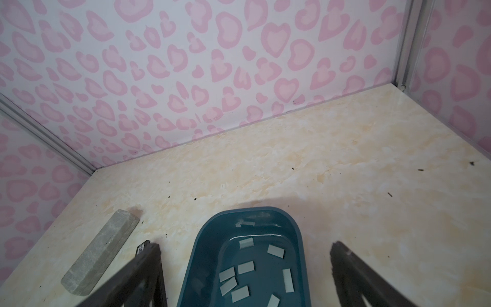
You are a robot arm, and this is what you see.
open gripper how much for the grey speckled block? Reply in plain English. Best guess: 6.8 cm.
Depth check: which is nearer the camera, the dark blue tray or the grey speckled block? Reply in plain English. Should be the dark blue tray.
